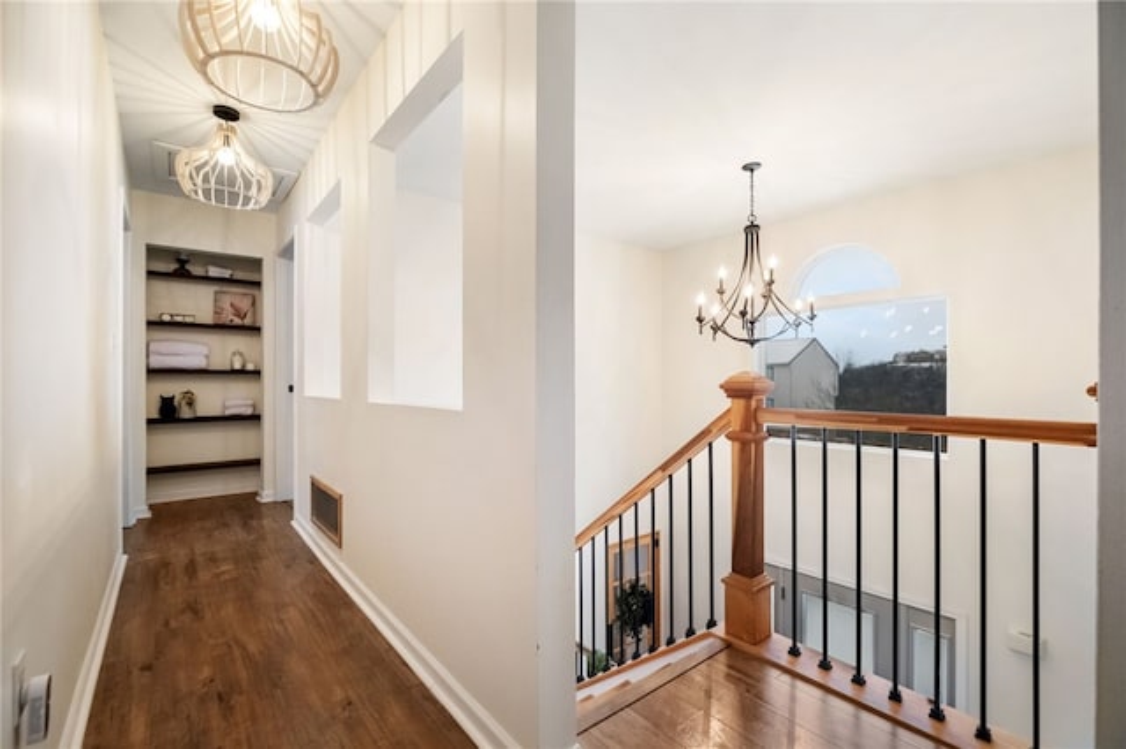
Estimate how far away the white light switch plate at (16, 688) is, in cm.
101.2
